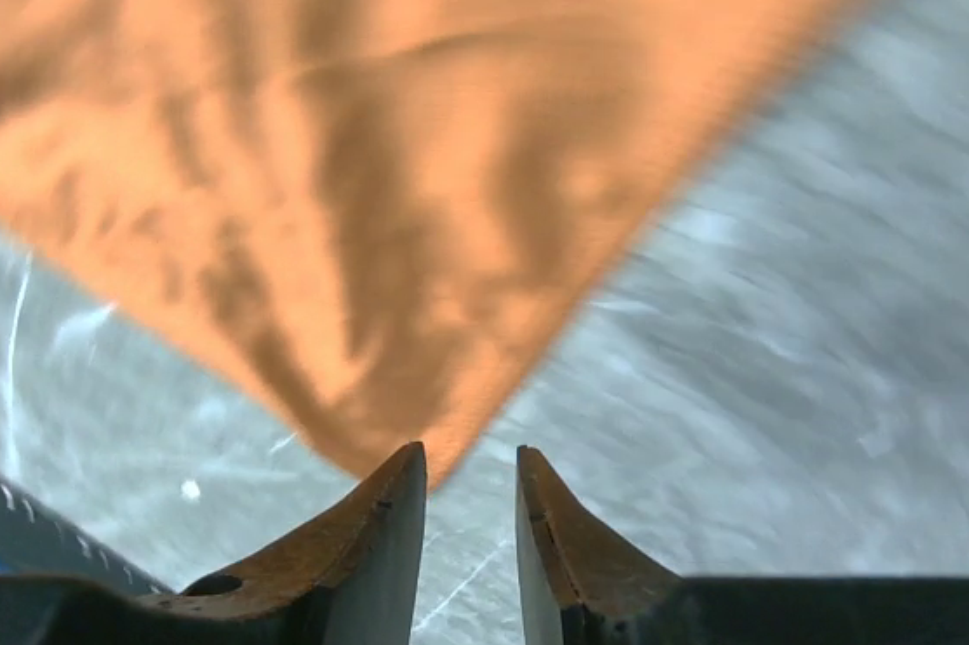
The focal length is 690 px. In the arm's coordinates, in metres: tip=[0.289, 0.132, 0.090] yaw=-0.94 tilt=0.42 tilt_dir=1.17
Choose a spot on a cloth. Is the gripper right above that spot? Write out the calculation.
Cloth: pixel (357, 183)
Spot straight below the gripper: (533, 318)
Offset right in the picture ≈ -0.055 m
Offset up in the picture ≈ 0.040 m
Picture right, in the arm's axes = (cos(yaw), sin(yaw)) = (cos(-0.94), sin(-0.94)) = (0.590, -0.808)
Picture up, in the arm's axes = (-sin(yaw), cos(yaw)) = (0.808, 0.590)
Move = offset right * picture right + offset up * picture up = -0.055 * (0.590, -0.808) + 0.040 * (0.808, 0.590) = (0.000, 0.068) m
New position = tip + move = (0.289, 0.132) + (0.000, 0.068) = (0.289, 0.200) m
Length of the move = sqrt(0.000^2 + 0.068^2) = 0.068 m
Lined up (within 0.02 m)? 0.068 >= 0.02, so no
